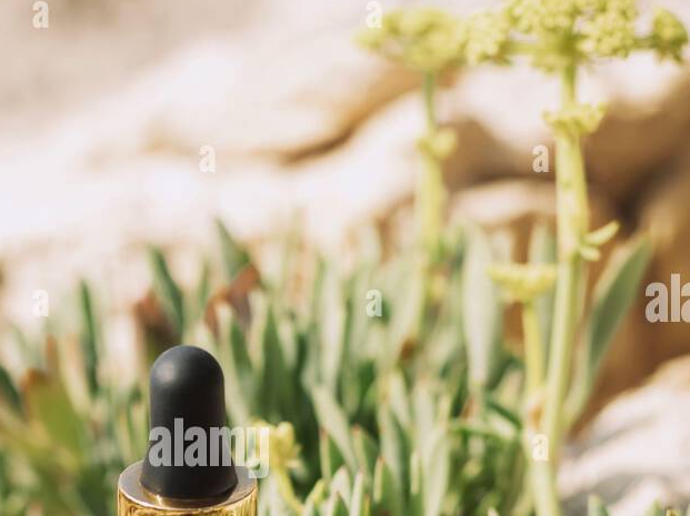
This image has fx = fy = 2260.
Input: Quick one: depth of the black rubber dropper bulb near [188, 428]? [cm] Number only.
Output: 31.6
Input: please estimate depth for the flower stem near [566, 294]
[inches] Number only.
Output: 15.0
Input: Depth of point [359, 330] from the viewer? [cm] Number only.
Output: 43.4
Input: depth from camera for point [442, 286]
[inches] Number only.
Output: 18.0
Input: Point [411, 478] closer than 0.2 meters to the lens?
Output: no
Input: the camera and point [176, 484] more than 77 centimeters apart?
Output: no
